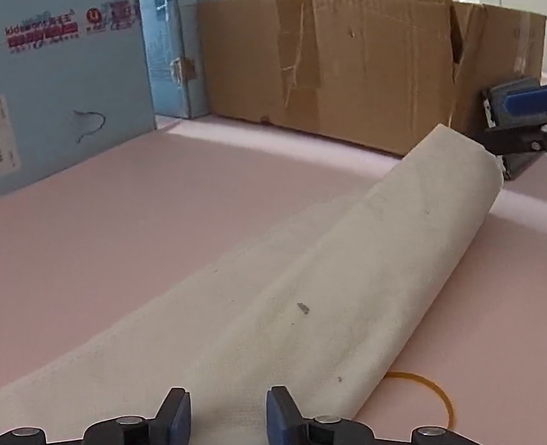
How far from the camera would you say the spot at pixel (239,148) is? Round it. 45 cm
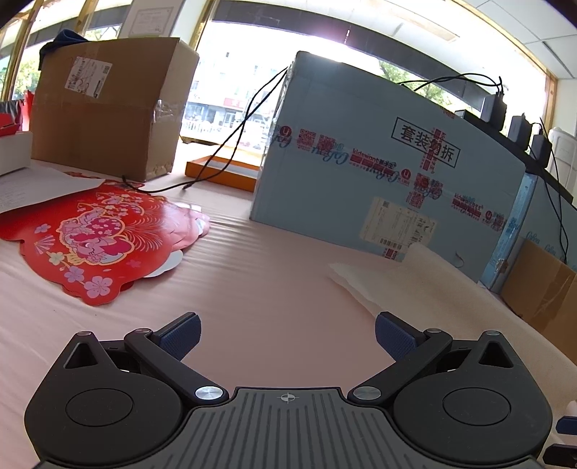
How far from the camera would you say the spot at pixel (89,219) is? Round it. 26 cm
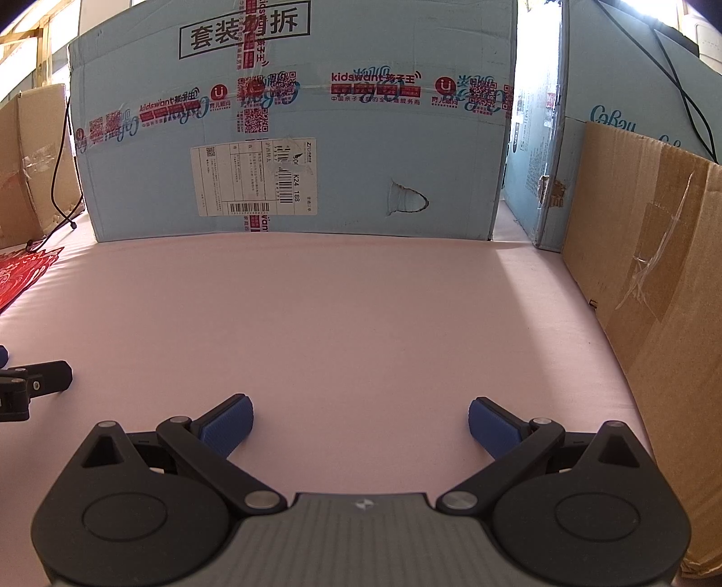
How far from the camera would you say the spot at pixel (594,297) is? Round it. 22 cm
